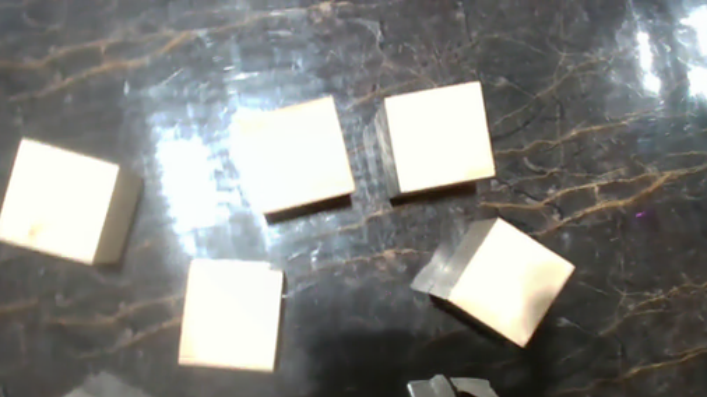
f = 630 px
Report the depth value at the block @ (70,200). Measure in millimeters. About 308 mm from the camera.
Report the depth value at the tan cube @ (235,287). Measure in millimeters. About 315 mm from the camera.
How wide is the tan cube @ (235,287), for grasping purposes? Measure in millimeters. 47 mm
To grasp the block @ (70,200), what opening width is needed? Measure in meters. I'd put it at 0.062 m.
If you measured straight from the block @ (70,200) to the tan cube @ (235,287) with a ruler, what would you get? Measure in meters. Approximately 0.090 m.
